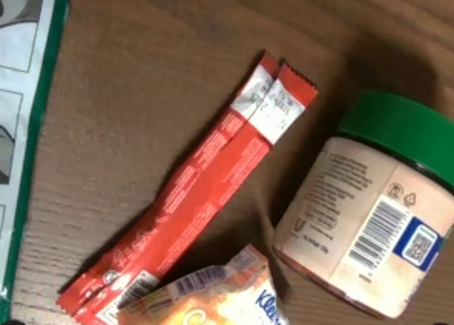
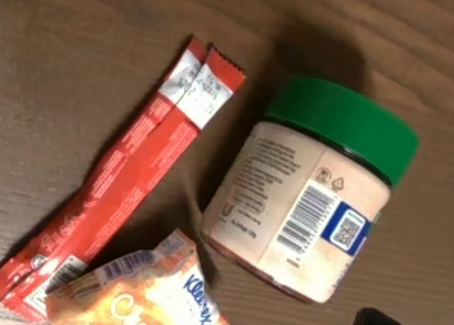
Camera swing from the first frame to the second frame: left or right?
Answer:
Right
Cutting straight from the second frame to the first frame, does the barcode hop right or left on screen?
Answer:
Right
